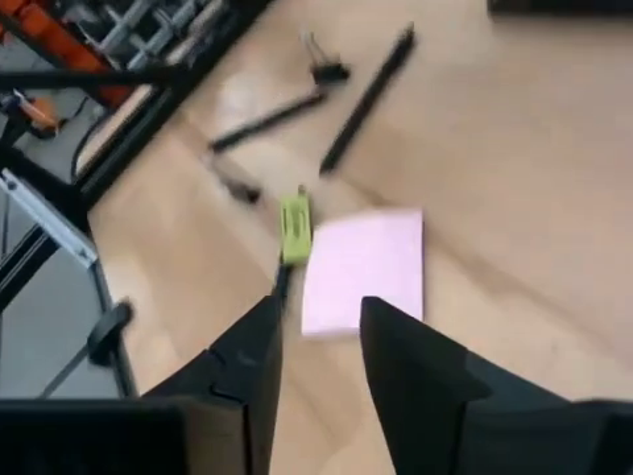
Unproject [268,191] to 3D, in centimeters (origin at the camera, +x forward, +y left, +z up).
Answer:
(35.3, 4.1, 3.8)

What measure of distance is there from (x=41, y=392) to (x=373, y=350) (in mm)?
2389

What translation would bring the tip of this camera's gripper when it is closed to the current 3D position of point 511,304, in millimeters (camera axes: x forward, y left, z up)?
(101, -91, -13)

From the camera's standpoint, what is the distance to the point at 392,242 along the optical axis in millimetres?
258

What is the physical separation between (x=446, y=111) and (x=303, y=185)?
0.113m

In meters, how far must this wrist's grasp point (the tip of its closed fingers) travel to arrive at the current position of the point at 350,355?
0.140

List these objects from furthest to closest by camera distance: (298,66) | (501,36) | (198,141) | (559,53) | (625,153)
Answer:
1. (198,141)
2. (298,66)
3. (501,36)
4. (559,53)
5. (625,153)

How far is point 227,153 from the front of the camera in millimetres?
417

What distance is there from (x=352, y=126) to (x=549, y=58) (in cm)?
13.0

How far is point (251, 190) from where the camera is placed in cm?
35.8

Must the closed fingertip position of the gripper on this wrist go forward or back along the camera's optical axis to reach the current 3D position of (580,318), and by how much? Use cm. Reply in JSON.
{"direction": "forward", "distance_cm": 8.3}

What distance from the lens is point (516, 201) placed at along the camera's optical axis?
0.235 meters

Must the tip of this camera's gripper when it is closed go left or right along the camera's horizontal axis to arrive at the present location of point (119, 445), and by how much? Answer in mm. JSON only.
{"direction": "left", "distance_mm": 17}

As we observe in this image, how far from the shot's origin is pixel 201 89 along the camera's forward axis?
530 millimetres

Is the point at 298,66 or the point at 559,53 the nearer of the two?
the point at 559,53

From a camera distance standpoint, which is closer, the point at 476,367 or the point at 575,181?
the point at 476,367

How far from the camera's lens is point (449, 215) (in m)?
0.252

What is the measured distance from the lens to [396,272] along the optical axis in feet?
0.813

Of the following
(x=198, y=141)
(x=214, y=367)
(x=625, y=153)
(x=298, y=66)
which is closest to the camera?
(x=214, y=367)

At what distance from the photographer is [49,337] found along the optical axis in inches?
85.18

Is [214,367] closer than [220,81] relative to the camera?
Yes

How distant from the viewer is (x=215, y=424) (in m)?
0.041

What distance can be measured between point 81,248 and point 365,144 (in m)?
0.346

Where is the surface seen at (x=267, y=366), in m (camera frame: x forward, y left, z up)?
(0.072, 0.009, -0.022)

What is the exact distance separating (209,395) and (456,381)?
36 millimetres

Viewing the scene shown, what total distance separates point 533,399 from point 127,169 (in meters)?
0.562

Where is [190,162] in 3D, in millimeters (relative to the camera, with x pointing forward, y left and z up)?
(451, 137, 81)
